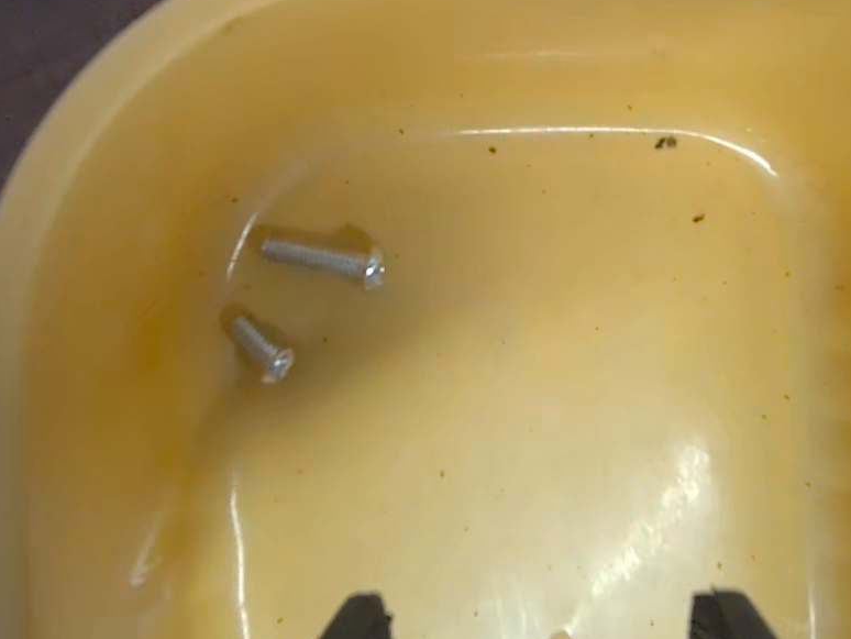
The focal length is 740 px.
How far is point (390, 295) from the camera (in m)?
0.15
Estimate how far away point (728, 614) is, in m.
0.09
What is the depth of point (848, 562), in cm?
17.3
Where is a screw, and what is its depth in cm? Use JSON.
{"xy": [352, 260], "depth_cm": 15.1}
